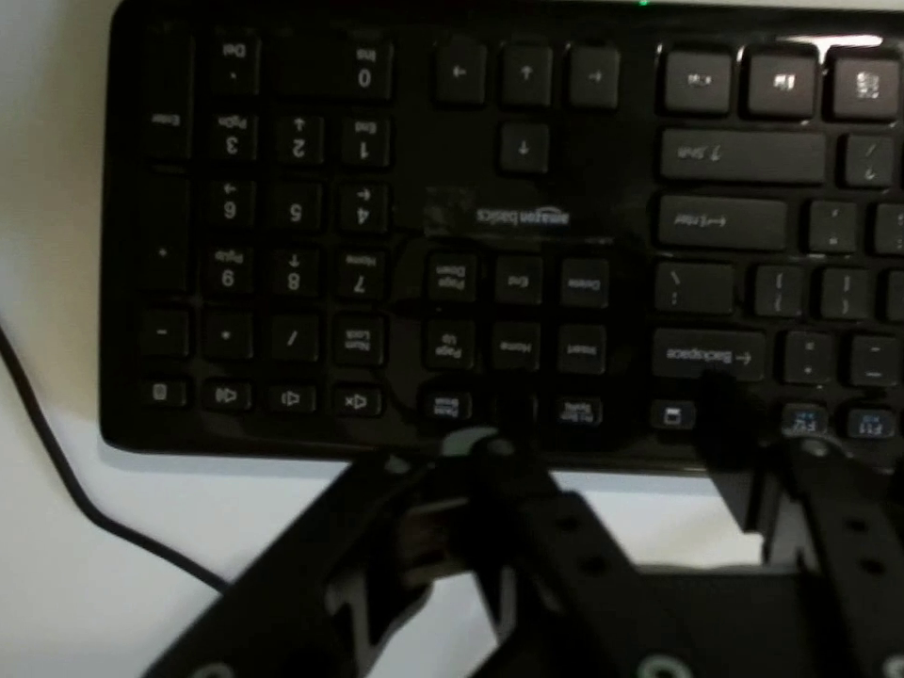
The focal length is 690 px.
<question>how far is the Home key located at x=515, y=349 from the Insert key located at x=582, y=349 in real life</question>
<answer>2cm</answer>
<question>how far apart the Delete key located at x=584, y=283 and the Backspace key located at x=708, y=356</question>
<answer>It comes to 4cm.</answer>
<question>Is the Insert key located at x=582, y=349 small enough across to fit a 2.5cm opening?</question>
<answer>yes</answer>
